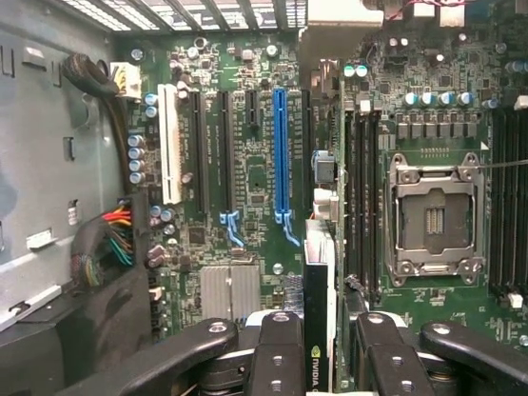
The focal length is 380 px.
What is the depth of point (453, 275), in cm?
29.1
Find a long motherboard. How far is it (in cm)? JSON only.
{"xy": [439, 105], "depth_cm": 27.9}
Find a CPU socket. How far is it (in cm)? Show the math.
Location: (434, 215)
Opposite edges: (435, 167), (435, 275)
Apparent size = 275 − 167 = 108 px
Actual size ≈ 8.3 cm
Distance from the camera = focal length × actual size ÷ apparent size = 380 × 8.3 ÷ 108 = 29.2 cm
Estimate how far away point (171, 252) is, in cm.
28.7
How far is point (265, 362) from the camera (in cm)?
8.3
